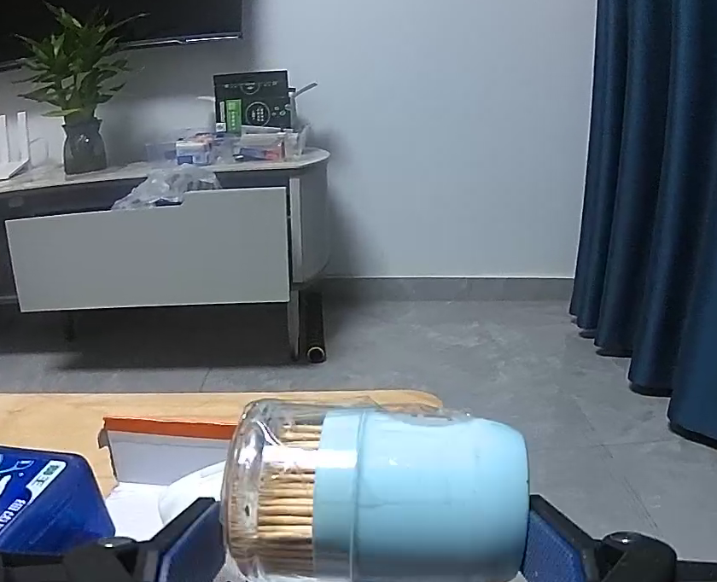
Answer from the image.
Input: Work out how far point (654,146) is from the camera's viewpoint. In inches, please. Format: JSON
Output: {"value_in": 49.8}
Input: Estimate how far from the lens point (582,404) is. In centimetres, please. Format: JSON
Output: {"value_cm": 124.8}
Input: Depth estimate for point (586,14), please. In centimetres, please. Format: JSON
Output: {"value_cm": 153.8}
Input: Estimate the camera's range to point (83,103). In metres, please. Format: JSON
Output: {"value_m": 1.349}
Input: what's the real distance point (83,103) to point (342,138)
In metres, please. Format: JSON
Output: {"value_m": 0.670}
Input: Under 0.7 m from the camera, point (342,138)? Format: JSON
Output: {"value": false}
